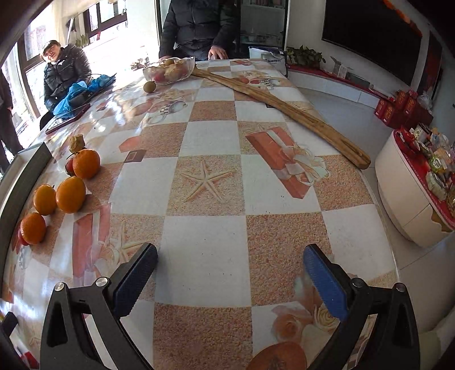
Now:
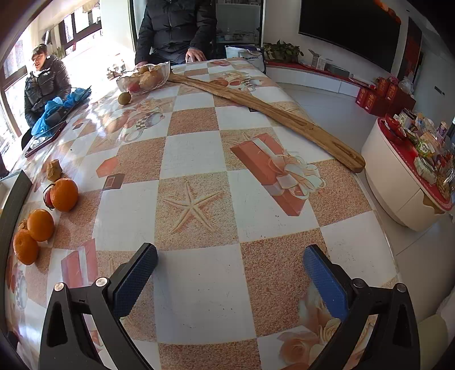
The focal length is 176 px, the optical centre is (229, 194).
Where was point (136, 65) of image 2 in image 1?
[161, 58]
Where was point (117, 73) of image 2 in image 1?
[141, 64]
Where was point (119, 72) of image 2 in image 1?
[142, 63]
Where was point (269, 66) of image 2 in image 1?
[291, 70]
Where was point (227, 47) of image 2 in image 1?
[250, 49]
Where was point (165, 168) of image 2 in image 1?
[185, 148]
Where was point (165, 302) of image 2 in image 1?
[169, 262]
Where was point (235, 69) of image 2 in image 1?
[256, 68]
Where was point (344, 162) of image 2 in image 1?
[350, 158]
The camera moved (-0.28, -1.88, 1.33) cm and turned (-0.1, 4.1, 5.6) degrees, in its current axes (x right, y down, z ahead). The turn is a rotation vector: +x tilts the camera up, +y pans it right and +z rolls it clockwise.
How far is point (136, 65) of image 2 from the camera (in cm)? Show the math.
In image 1: (161, 58)
Lens distortion: too large to triangulate
Estimated depth ≈ 77.7 cm
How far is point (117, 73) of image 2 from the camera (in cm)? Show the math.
In image 1: (141, 64)
Lens distortion: too large to triangulate
Estimated depth ≈ 83.7 cm
